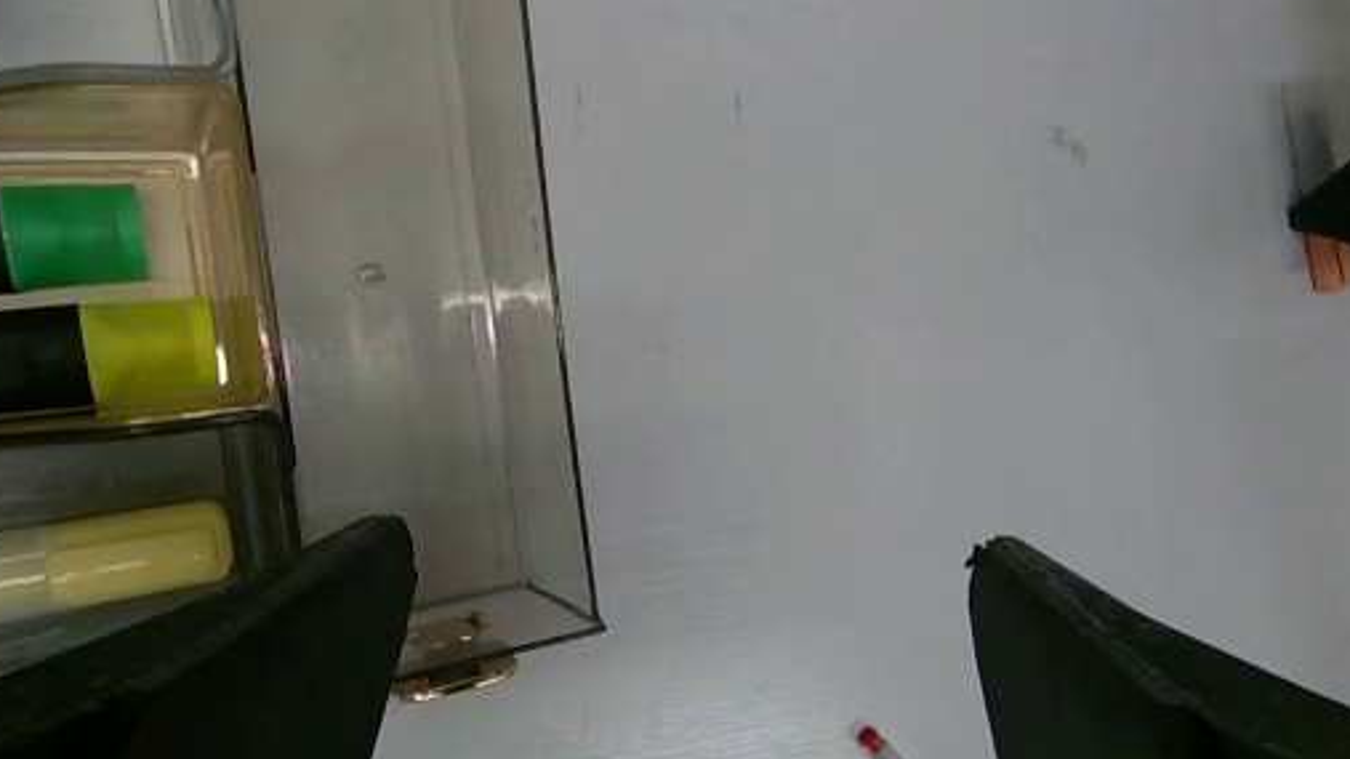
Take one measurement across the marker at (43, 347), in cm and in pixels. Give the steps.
Actual size ≈ 2.7 cm
Opposite edges: (41, 310), (48, 411)
Size in pixels = √((48 − 41)² + (411 − 310)²) = 101 px
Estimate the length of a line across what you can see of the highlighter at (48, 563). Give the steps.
Actual size ≈ 2.2 cm
Opposite edges: (42, 526), (56, 610)
Size in pixels = √((56 − 42)² + (610 − 526)²) = 85 px
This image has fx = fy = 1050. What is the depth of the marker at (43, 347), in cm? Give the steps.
Depth = focal length × actual size ÷ size in pixels = 1050 × 2.7 ÷ 101 = 28.1 cm
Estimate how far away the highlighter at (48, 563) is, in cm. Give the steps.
Depth = focal length × actual size ÷ size in pixels = 1050 × 2.2 ÷ 85 = 27.2 cm
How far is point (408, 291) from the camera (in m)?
0.335
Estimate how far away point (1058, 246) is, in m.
0.477
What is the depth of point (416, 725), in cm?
34.3
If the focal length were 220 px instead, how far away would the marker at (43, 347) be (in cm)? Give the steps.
Depth = focal length × actual size ÷ size in pixels = 220 × 2.7 ÷ 101 = 5.9 cm
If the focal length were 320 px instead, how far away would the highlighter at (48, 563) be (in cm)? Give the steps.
Depth = focal length × actual size ÷ size in pixels = 320 × 2.2 ÷ 85 = 8.3 cm
